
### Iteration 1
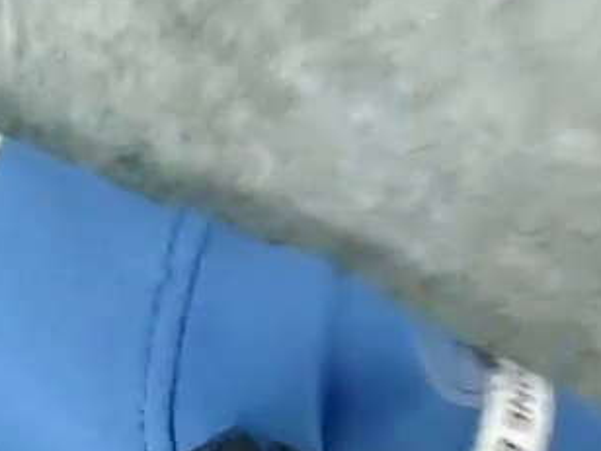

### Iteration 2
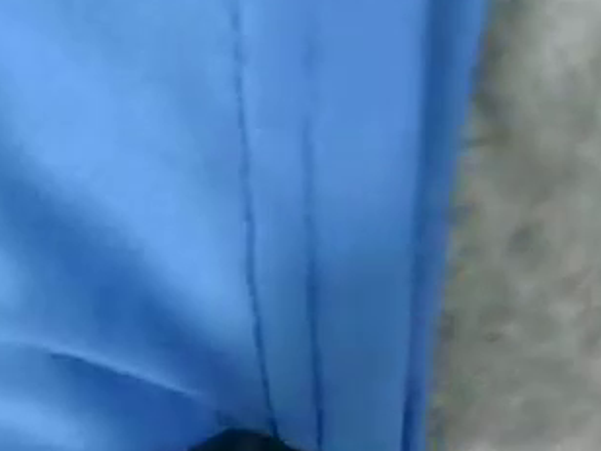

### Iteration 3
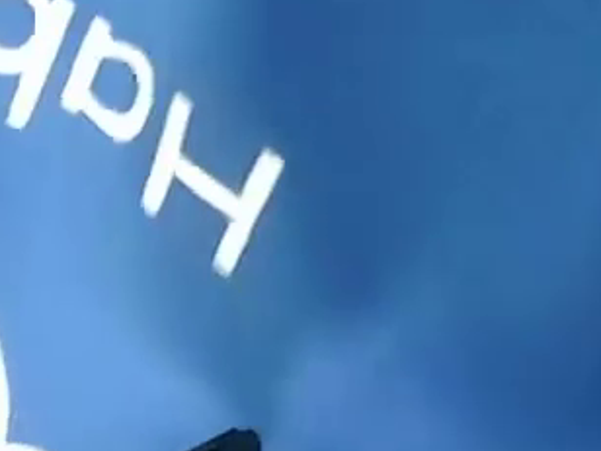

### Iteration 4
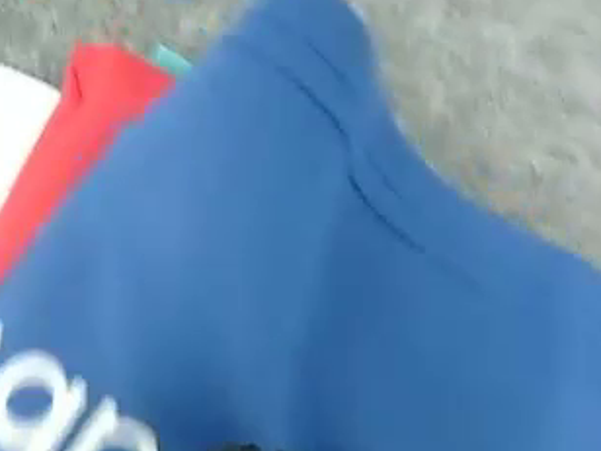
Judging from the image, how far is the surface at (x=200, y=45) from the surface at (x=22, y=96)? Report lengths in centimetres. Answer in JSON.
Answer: {"answer_cm": 5.1}
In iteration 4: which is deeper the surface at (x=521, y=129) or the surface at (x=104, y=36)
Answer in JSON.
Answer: {"answer": "surface at (x=521, y=129)"}
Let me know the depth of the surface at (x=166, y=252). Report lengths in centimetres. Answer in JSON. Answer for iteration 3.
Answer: {"answer_cm": 14.1}
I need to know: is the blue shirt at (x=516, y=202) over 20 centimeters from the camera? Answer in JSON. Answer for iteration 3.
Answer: {"answer": false}
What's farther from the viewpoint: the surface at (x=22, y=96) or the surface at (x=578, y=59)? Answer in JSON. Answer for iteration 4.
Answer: {"answer": "surface at (x=578, y=59)"}
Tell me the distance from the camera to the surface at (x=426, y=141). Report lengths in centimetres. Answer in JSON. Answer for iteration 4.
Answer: {"answer_cm": 27.5}
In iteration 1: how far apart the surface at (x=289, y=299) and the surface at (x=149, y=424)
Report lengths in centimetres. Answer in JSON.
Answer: {"answer_cm": 2.8}
